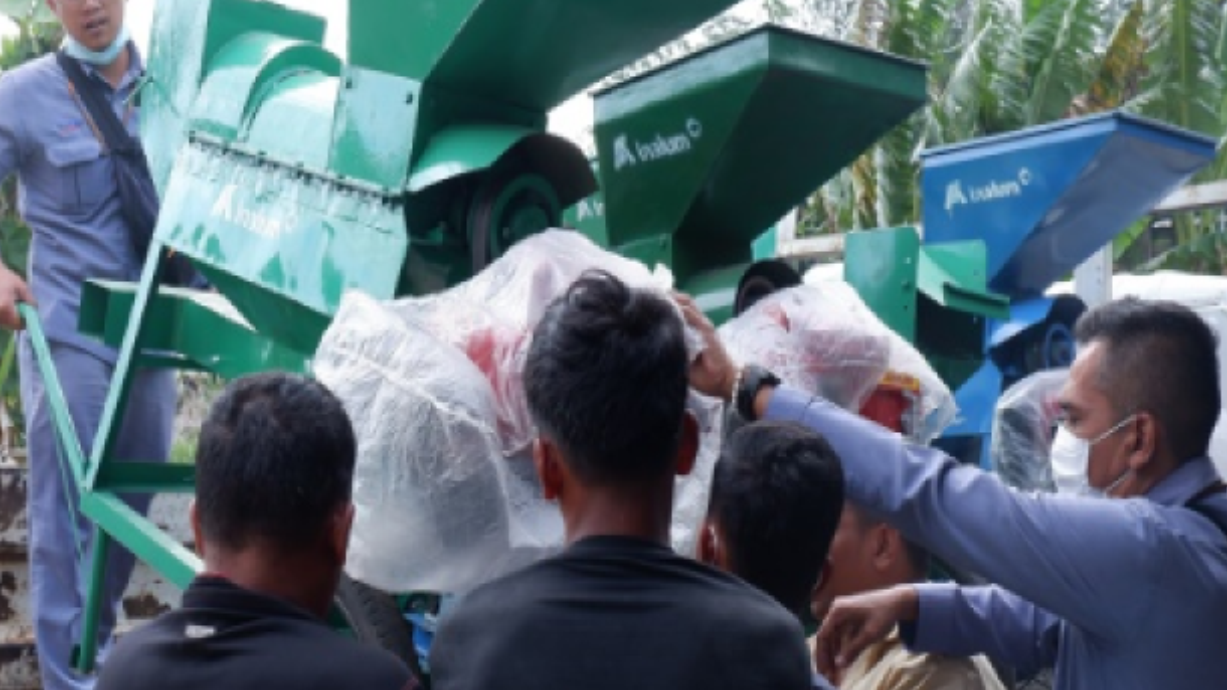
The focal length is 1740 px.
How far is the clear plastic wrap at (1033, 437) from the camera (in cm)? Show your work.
Opposite edges: (1036, 371), (1024, 491)
True span ~ 24.9 cm
Apparent span = sqrt((1036 - 1024)**2 + (491 - 371)**2) = 121 px
Depth = focal length * true span / apparent span = 1740 * 24.9 / 121 = 358.1 cm
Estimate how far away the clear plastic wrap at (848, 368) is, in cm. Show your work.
Opposite edges: (727, 321), (953, 419)
True span ~ 35.5 cm
Apparent span = sqrt((953 - 727)**2 + (419 - 321)**2) = 246 px
Depth = focal length * true span / apparent span = 1740 * 35.5 / 246 = 251.1 cm
